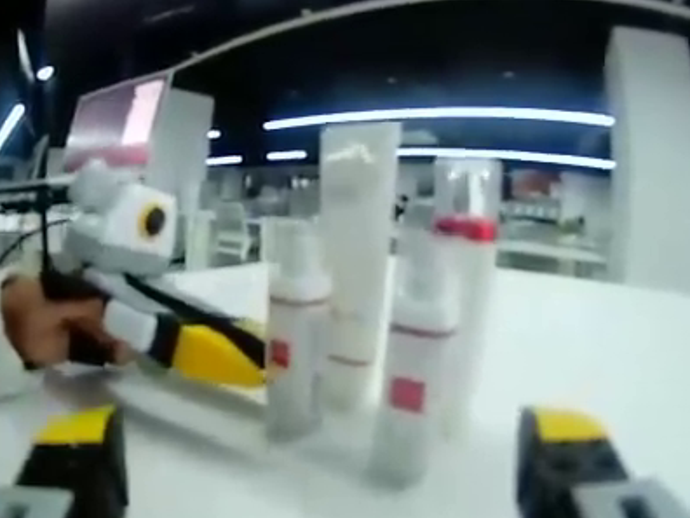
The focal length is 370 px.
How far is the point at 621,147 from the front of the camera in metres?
2.245

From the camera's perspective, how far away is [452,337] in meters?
0.149

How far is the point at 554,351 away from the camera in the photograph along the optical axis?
0.362 meters

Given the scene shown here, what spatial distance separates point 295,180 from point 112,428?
5198mm

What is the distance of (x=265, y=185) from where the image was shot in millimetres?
5124

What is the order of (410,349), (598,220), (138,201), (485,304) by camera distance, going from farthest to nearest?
(598,220) → (138,201) → (485,304) → (410,349)

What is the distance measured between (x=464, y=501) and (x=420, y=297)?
11.1cm

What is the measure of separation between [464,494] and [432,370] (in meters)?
0.080

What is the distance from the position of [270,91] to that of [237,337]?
17.743ft

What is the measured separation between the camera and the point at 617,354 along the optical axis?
338mm

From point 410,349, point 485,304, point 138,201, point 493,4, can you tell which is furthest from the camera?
point 493,4

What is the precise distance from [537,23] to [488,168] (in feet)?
11.335

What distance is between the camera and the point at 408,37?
3214 mm

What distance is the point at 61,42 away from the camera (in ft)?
2.040

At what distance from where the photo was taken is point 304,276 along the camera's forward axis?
19.0 cm

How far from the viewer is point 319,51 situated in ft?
12.279

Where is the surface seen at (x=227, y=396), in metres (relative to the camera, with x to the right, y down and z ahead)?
(-0.084, 0.101, 0.243)

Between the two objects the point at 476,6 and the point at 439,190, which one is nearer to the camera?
the point at 439,190

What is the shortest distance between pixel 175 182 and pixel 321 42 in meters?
2.533

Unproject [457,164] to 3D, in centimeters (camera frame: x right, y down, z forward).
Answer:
(6.5, -5.4, 20.0)

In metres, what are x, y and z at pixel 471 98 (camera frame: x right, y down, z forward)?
(1.691, -2.104, 4.296)

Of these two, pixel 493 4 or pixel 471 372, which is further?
pixel 493 4

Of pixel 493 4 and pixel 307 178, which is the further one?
pixel 307 178
